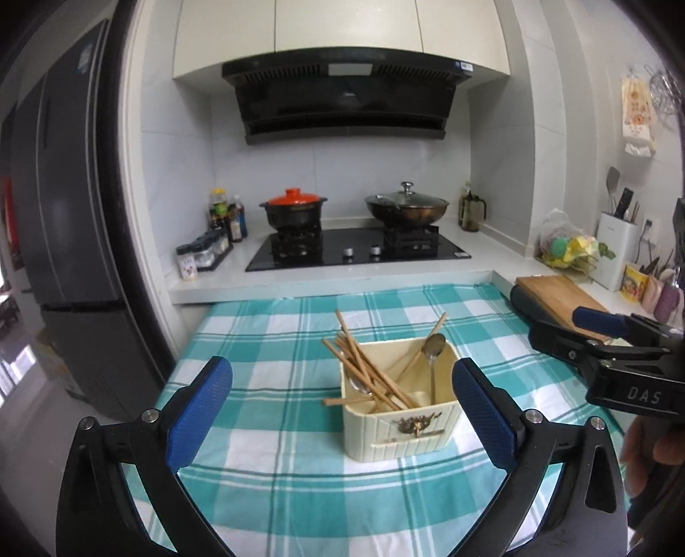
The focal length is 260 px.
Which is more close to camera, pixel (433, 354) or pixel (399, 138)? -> pixel (433, 354)
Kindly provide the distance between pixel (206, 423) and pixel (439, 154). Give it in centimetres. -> 133.7cm
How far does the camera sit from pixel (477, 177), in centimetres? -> 108.8cm
